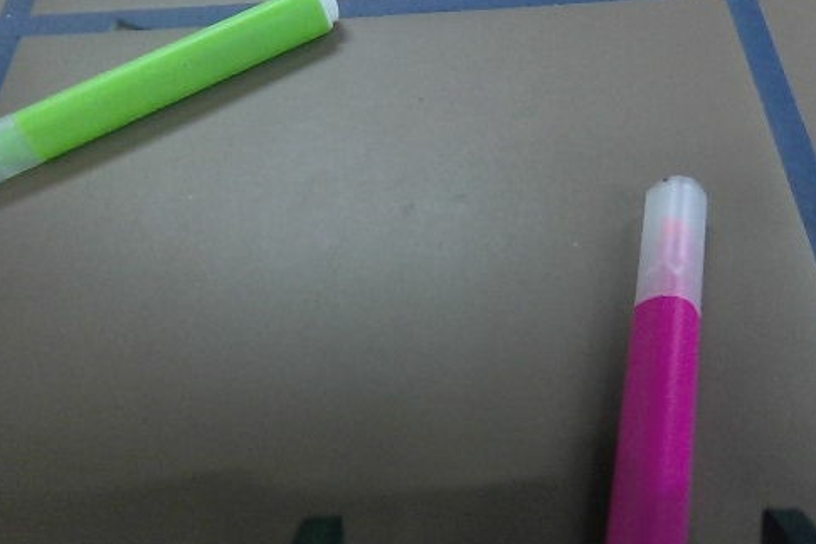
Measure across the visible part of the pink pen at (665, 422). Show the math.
True span ≈ 1.5 cm
Edge pixels: (622, 418), (694, 425)
Apparent span = √((694 - 622)² + (425 - 418)²) = 72 px
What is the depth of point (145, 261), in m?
0.205
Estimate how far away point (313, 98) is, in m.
0.235
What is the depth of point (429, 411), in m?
0.180
